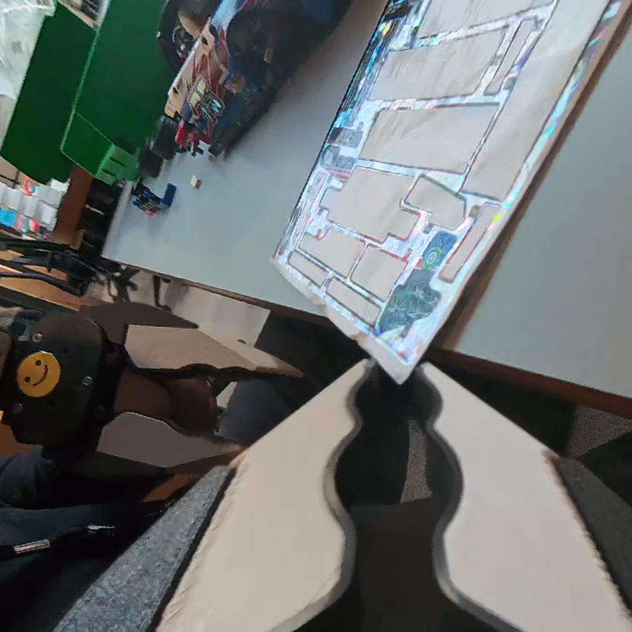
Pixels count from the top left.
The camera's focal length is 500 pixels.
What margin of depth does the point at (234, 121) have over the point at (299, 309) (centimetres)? 18.4
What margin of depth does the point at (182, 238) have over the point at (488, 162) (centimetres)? 34.2
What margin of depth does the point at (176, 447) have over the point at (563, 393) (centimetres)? 15.6
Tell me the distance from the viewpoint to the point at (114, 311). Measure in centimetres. 29.7
